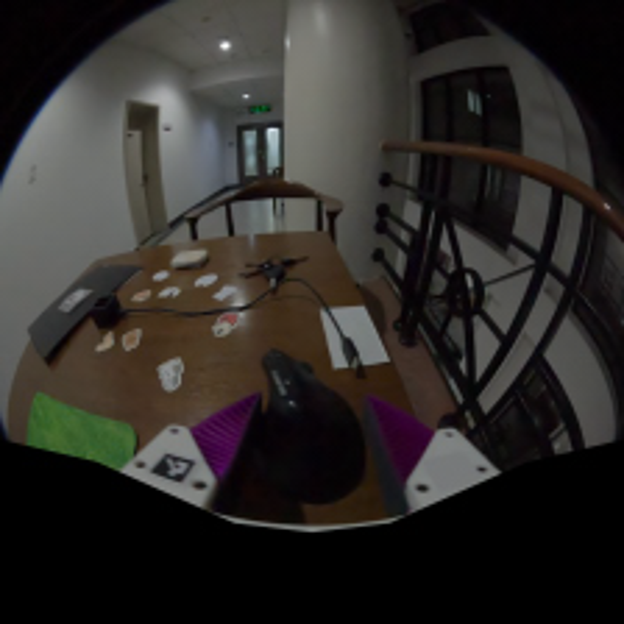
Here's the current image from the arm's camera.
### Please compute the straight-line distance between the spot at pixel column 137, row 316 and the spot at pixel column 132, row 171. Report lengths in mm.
Looks like 3334 millimetres.

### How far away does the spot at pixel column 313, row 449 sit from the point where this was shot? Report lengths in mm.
The camera is 115 millimetres from the spot at pixel column 313, row 449.

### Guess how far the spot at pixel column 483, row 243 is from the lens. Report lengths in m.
It's 2.813 metres away.

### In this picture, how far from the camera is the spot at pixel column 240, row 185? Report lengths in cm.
Looks like 583.7 centimetres.

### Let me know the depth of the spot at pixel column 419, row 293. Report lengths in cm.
I'd estimate 96.4 centimetres.

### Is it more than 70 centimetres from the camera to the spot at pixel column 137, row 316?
No.

